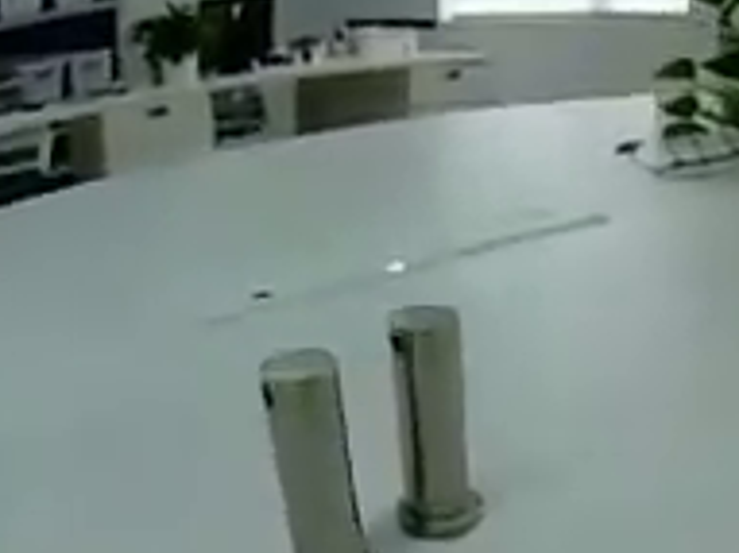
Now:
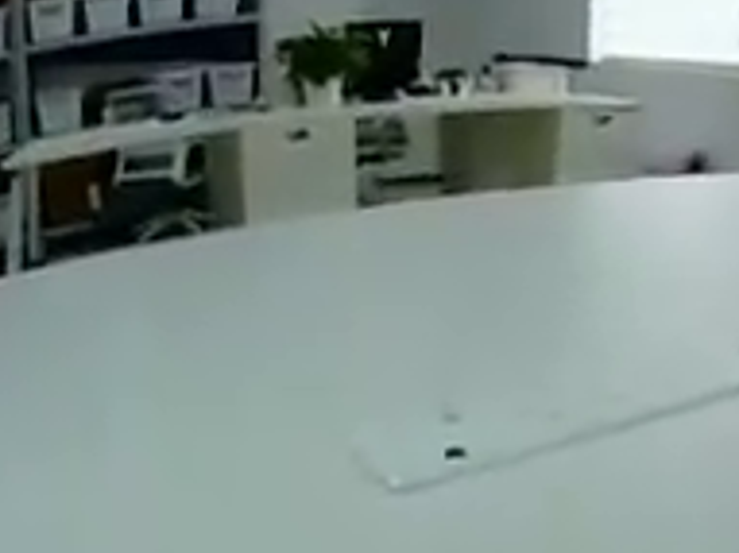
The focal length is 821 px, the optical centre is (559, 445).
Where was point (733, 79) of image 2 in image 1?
[578, 26]
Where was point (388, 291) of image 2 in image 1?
[227, 207]
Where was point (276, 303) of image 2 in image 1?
[130, 225]
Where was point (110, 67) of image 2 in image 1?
out of view
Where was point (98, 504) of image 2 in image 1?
out of view
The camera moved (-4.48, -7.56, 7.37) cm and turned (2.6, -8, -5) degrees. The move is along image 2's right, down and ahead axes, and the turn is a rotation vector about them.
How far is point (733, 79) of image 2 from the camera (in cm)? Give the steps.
In image 1: (578, 26)
Lens distortion: too large to triangulate
Depth by eye ≈ 321.1 cm
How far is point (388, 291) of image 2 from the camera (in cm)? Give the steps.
In image 1: (227, 207)
Lens distortion: too large to triangulate
Depth by eye ≈ 60.7 cm
